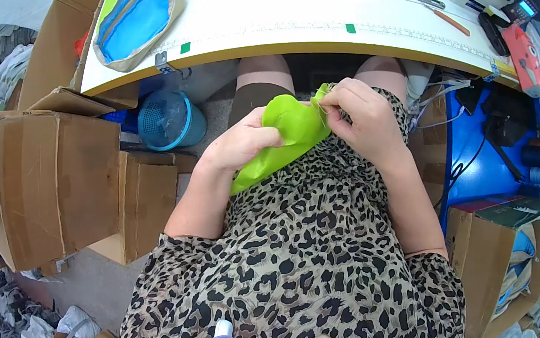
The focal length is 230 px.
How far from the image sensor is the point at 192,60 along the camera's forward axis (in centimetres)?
35.1

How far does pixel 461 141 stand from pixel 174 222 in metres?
0.681

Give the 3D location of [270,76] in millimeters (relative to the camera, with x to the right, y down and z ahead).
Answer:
(3, -215, 503)

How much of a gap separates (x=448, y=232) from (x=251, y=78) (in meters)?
0.612

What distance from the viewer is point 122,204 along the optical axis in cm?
61.4

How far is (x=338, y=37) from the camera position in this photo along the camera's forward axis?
30.4 cm

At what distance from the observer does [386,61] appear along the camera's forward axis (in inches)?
18.25

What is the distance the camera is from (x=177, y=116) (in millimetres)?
933

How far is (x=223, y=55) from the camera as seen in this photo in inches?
13.71

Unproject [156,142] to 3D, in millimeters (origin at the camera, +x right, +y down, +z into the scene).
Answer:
(-545, -133, 999)

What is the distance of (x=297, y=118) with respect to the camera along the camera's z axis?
0.239 metres

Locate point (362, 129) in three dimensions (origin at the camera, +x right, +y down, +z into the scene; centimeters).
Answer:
(9.8, -4.2, 22.3)

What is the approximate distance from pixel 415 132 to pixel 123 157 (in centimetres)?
93.3

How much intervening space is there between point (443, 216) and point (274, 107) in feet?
1.691

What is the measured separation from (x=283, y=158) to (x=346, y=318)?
0.199m

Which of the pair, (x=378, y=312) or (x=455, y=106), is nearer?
(x=378, y=312)

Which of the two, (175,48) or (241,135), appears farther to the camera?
(175,48)

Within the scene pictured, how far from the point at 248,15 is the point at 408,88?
0.443 m

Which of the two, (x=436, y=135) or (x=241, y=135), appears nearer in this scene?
(x=241, y=135)

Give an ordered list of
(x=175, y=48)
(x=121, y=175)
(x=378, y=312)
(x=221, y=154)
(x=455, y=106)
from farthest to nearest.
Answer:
(x=121, y=175)
(x=455, y=106)
(x=175, y=48)
(x=221, y=154)
(x=378, y=312)

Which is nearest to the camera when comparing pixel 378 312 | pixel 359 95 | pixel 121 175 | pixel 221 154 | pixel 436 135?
pixel 378 312

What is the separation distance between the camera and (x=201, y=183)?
0.915 ft

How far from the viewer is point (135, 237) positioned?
2.173 feet
